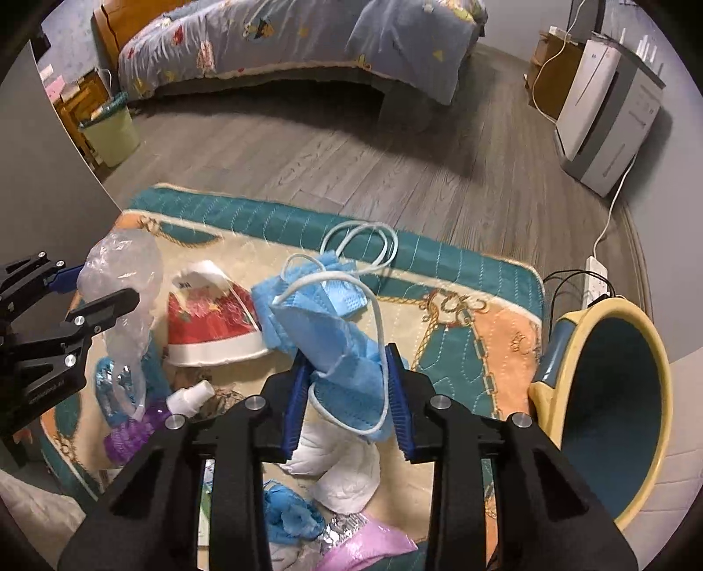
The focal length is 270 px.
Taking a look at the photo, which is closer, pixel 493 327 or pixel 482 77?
pixel 493 327

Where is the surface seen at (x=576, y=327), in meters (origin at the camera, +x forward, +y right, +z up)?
(0.163, 0.191, -0.033)

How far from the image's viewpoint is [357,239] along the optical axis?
0.218m

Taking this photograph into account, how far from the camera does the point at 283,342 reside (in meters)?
0.170

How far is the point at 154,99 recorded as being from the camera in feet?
3.476

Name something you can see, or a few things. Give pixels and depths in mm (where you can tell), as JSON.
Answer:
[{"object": "yellow-rimmed bin", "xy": [615, 395]}, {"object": "mat", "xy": [462, 308], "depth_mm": 192}, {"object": "purple bottle", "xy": [132, 431]}, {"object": "white appliance", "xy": [611, 106]}, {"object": "blue face mask", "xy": [338, 352], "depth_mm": 92}, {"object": "power strip", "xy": [600, 277]}]

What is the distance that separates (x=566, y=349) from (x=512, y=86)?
6.015ft

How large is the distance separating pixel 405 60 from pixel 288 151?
1.320ft

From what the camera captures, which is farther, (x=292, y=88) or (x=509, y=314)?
(x=292, y=88)

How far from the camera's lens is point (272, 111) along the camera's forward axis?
2.608 feet

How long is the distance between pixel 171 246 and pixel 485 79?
1772 mm

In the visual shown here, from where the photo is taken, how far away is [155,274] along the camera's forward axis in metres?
0.145

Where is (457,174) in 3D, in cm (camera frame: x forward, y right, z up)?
(62.6, 28.8, 29.7)

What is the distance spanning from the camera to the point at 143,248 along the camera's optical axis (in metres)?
0.140

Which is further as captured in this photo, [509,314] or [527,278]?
[527,278]

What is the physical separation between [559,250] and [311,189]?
2.082 ft

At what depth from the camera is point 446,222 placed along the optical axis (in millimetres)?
549

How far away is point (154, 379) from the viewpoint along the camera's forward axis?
17.4 centimetres
